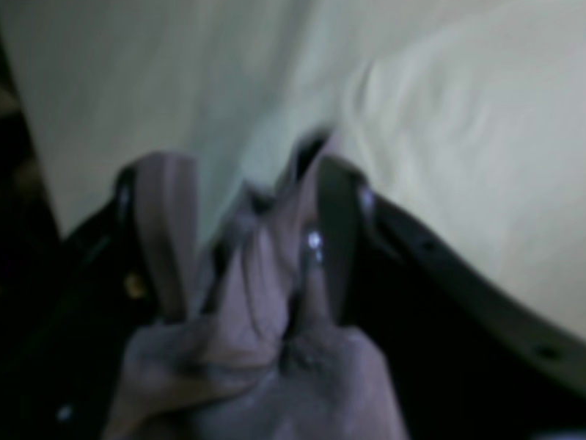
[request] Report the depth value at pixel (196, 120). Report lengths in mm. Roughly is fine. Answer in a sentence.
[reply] Relative to the camera, pixel (196, 120) sits at a depth of 256 mm.
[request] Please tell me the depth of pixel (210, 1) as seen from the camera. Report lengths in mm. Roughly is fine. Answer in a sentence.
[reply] Pixel (210, 1) is at a depth of 275 mm.
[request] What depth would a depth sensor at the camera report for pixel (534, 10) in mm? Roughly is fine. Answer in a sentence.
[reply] From the viewpoint of this photo, pixel (534, 10) is 277 mm away.
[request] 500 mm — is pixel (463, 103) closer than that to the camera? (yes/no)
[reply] yes
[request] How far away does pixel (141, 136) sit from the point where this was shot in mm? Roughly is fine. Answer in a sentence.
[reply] From where the picture was taken, pixel (141, 136) is about 252 mm away.
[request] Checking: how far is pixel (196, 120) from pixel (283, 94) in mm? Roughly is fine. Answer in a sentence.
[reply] The segment joining pixel (196, 120) and pixel (283, 94) has a length of 59 mm.
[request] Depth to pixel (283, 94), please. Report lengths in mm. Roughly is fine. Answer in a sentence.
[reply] Pixel (283, 94) is at a depth of 261 mm.
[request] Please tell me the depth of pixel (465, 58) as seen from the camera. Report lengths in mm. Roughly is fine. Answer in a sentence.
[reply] From where the picture was taken, pixel (465, 58) is about 268 mm away.
